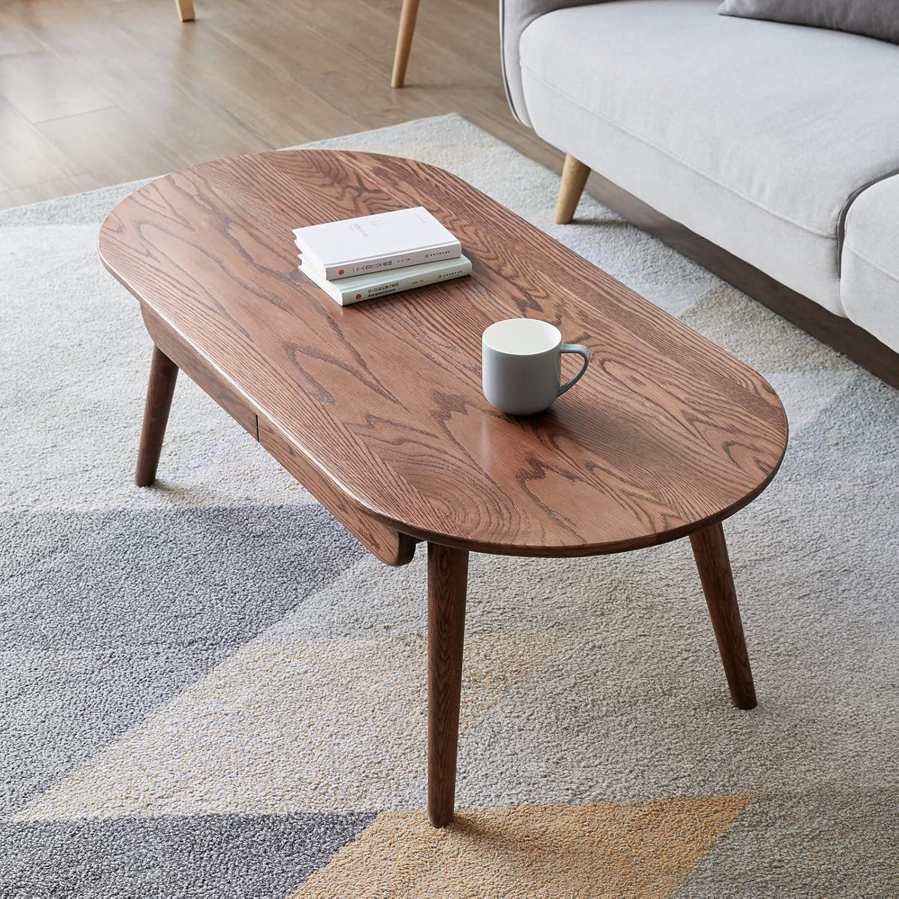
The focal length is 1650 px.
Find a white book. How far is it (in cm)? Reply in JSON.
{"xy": [388, 280], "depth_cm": 200.4}
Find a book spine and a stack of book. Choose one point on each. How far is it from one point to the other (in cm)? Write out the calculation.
Book spine: at (403, 284), depth: about 201.4 cm
Stack of book: at (379, 255), depth: about 201.7 cm
Offset in the image plane: about 4.6 cm
Depth offset = 201.7 - 201.4 = 0.3 cm
Total distance = sqrt(offset in the image plane^2 + depth offset^2) = sqrt(4.6^2 + 0.3^2) = 4.6 cm
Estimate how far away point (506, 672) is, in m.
2.057
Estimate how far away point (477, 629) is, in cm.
211.5
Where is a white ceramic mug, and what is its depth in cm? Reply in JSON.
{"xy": [525, 365], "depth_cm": 175.7}
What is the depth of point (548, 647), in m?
2.091
